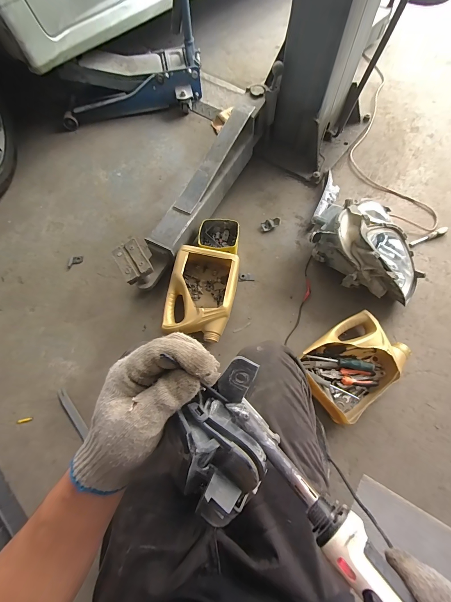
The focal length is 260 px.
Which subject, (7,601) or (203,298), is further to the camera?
(203,298)

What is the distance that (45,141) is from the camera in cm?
119.6

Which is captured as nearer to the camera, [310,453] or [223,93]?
[310,453]

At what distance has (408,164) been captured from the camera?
110.8cm

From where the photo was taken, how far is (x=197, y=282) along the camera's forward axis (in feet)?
2.958

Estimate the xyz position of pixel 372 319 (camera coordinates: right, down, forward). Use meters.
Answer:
(0.432, 0.055, 0.763)

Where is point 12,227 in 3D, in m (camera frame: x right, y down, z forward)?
(-0.828, -0.287, 1.013)

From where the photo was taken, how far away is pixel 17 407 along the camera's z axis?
78.3 centimetres

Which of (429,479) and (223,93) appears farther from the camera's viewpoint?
(223,93)

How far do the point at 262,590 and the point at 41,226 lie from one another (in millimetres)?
1218

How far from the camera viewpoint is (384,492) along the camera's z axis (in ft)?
2.152

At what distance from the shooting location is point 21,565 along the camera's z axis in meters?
0.227

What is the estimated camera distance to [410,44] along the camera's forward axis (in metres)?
1.398

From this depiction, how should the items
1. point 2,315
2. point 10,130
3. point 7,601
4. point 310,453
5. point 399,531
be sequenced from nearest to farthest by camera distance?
point 7,601
point 310,453
point 399,531
point 2,315
point 10,130

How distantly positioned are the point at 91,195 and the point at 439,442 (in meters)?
1.422

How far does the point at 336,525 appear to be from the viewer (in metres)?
0.158

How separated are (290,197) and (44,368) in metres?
1.070

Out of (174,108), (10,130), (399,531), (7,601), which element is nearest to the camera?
(7,601)

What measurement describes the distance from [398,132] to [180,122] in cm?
101.4

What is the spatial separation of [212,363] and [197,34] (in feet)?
6.775

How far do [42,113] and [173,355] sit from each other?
1533mm

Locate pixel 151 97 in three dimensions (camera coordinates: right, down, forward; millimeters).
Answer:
(-345, -953, 1220)

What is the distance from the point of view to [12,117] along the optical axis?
3.560ft
